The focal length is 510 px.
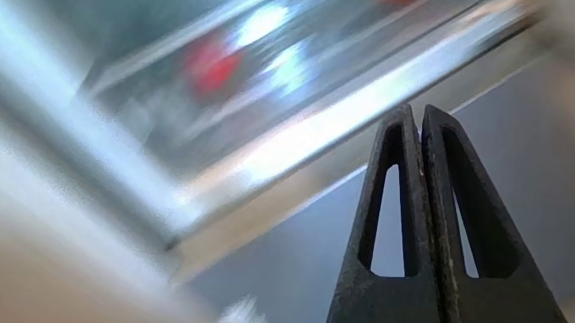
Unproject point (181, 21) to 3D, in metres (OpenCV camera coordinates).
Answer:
(-0.105, -0.141, 0.535)

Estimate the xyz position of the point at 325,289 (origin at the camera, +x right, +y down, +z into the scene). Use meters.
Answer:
(0.054, 0.180, 0.735)

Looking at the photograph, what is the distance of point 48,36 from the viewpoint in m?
0.494

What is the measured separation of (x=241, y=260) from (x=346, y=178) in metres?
0.162

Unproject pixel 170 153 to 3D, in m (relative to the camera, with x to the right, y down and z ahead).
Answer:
(-0.133, -0.011, 0.626)

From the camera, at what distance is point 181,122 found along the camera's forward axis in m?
0.619

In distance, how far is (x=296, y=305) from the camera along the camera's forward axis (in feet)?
2.427

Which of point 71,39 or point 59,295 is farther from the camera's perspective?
point 59,295

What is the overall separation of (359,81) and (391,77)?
41 mm

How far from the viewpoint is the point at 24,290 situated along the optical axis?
682mm

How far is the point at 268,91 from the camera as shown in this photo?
64.1cm

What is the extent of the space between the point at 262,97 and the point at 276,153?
7.1cm

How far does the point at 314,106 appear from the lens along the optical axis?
0.648 m

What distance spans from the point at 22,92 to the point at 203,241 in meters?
0.257

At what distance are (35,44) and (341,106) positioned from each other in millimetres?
324

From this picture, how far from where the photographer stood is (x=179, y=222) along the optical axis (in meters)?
0.668

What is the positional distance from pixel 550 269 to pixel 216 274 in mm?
666

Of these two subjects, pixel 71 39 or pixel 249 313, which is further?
pixel 249 313

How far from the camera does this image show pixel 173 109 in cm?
60.0

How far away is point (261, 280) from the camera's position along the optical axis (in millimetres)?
681
